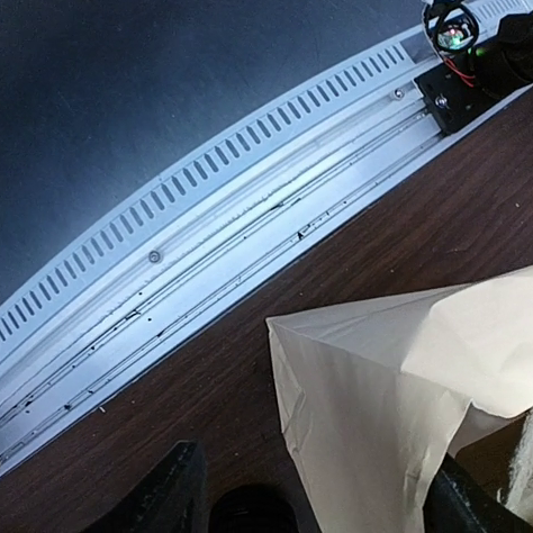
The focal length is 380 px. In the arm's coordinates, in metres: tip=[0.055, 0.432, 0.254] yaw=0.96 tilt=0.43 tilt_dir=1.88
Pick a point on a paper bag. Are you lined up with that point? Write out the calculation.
Paper bag: pixel (516, 352)
Spot straight below the gripper: (229, 305)
Offset right in the picture ≈ 0.053 m
Offset up in the picture ≈ 0.030 m (measured parallel to the ground, though from here the point appears below the landing spot)
Picture right, in the arm's axes = (cos(yaw), sin(yaw)) = (cos(0.96), sin(0.96)) = (0.574, 0.819)
Picture up, in the arm's axes = (-sin(yaw), cos(yaw)) = (-0.819, 0.574)
Move = offset right × picture right + offset up × picture up = 0.053 × (0.574, 0.819) + 0.030 × (-0.819, 0.574) = (0.006, 0.061) m
Target = tip + move = (0.055, 0.432) + (0.006, 0.061) = (0.061, 0.493) m
Length of the move = √(0.006² + 0.061²) = 0.061 m
Lined up (within 0.02 m)? 0.061 ≥ 0.02, so no
